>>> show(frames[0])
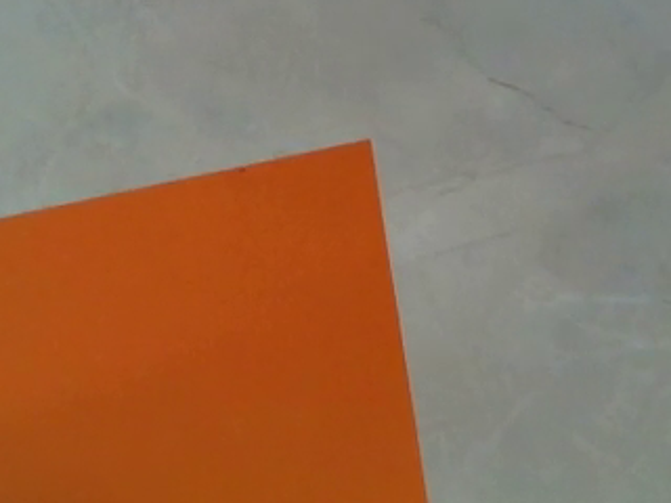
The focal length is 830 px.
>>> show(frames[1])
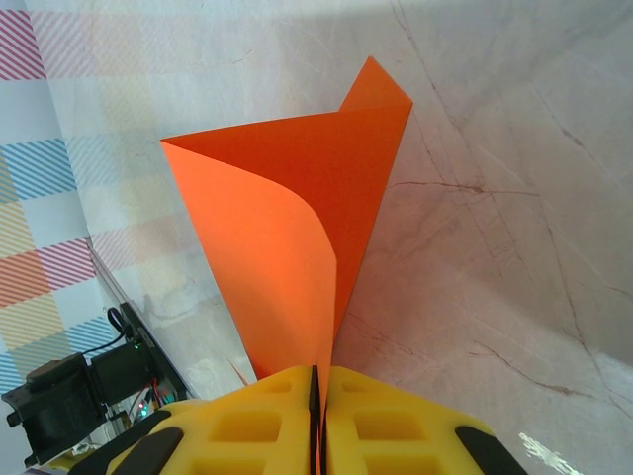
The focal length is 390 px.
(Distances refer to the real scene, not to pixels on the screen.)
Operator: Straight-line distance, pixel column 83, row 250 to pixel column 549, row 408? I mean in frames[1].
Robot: about 30.1 inches
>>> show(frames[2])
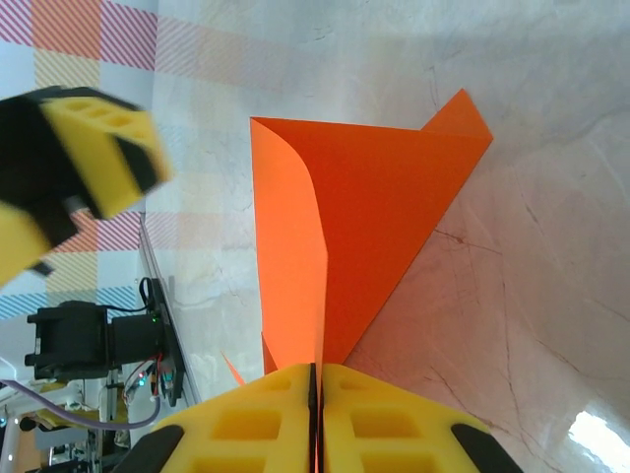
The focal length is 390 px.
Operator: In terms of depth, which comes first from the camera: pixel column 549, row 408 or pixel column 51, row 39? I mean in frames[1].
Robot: pixel column 549, row 408
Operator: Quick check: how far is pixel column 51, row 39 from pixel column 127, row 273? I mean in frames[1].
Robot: about 10.9 inches
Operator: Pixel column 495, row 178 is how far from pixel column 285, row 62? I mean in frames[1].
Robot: about 3.4 inches
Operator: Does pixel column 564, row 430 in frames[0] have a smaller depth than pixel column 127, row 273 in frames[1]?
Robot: yes
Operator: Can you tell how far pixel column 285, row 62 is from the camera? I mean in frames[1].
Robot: about 5.5 inches
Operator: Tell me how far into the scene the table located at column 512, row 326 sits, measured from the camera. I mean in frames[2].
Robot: about 4.1 inches
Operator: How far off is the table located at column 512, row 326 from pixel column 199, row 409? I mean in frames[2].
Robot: about 3.3 inches
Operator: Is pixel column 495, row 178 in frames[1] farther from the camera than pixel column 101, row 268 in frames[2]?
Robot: no
